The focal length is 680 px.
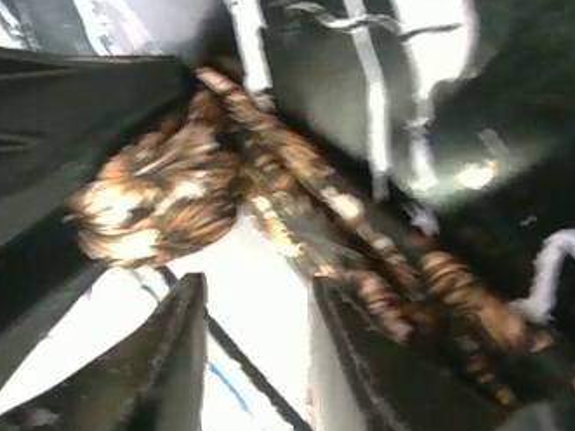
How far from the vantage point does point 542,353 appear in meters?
0.105

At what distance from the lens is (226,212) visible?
15.7 cm

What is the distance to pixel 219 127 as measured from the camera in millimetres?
150

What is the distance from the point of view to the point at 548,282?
0.321 ft

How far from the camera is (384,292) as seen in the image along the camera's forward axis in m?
0.135

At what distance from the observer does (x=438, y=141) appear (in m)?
0.099

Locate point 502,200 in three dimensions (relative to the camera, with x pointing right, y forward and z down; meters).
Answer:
(0.030, 0.095, -0.002)

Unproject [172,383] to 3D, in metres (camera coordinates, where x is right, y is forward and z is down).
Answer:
(-0.015, 0.090, 0.022)

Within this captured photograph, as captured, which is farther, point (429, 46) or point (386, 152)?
point (386, 152)

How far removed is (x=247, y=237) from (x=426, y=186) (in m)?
0.109

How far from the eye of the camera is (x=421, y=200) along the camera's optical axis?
0.370 feet

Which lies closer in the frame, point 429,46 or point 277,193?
point 429,46

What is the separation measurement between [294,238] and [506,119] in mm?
76

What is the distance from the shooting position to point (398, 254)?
0.403ft

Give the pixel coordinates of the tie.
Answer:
[398,268]

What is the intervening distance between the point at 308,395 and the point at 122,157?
0.552ft

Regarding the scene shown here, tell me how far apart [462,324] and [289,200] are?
4.8 cm

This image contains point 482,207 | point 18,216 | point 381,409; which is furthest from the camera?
point 18,216
